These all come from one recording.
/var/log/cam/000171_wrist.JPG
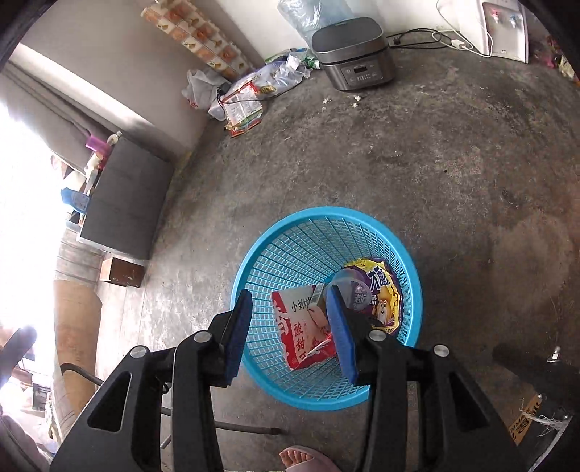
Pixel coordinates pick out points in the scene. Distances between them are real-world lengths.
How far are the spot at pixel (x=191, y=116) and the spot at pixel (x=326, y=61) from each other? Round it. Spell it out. eighty-seven centimetres
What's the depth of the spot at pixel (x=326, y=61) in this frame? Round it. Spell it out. forty-nine centimetres
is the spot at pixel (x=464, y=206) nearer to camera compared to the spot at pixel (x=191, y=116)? yes
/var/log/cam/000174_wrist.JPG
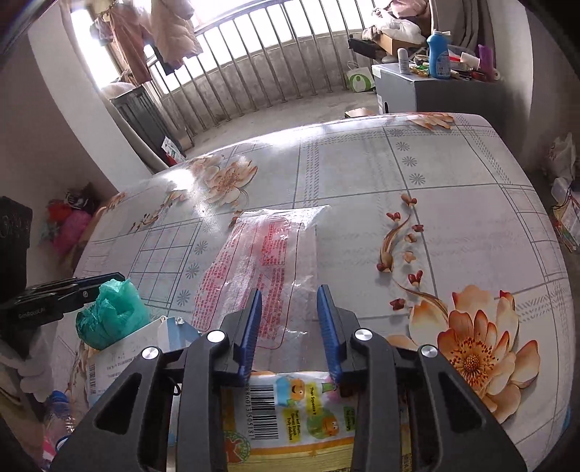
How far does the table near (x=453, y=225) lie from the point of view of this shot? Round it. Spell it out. thirteen centimetres
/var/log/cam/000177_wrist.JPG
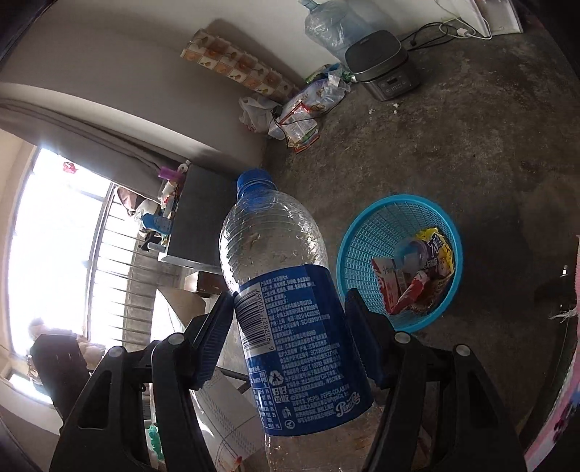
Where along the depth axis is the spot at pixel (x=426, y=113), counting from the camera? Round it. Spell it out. fifty-five centimetres
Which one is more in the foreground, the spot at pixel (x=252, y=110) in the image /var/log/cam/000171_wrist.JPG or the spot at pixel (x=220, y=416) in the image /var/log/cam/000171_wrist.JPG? the spot at pixel (x=220, y=416) in the image /var/log/cam/000171_wrist.JPG
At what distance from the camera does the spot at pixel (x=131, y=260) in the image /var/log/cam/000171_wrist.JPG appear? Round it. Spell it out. one hundred centimetres
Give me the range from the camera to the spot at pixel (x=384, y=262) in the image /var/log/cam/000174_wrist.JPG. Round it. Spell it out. thirteen centimetres
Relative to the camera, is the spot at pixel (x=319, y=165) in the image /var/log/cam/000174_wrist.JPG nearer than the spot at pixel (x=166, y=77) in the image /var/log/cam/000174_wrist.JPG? yes
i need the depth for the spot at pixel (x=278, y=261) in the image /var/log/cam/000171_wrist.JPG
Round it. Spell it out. thirty-five centimetres
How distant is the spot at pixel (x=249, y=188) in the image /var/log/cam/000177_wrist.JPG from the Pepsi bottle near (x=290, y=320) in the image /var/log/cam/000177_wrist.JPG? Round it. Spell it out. ten centimetres
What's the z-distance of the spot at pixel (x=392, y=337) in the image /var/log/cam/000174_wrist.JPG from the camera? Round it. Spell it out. ten centimetres
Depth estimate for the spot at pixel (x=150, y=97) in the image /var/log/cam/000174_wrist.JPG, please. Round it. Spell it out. one hundred twenty-one centimetres
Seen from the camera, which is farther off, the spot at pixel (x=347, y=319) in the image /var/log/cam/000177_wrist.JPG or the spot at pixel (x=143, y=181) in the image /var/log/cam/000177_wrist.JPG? the spot at pixel (x=143, y=181) in the image /var/log/cam/000177_wrist.JPG
